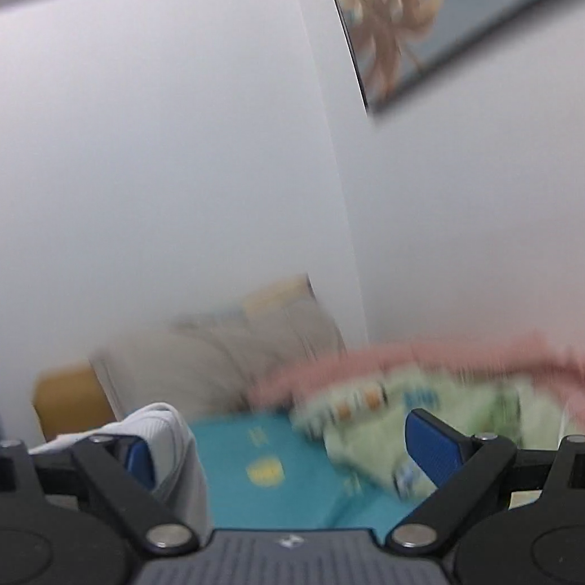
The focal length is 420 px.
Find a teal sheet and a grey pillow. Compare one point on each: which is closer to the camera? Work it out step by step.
Teal sheet: at (269, 476), depth ≈ 71.3 cm
Grey pillow: at (200, 366), depth ≈ 105.0 cm
Comparison: 71.3 < 105.0
Closer to the camera: teal sheet
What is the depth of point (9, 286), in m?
1.074
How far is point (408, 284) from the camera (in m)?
1.147
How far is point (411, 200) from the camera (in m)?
1.042
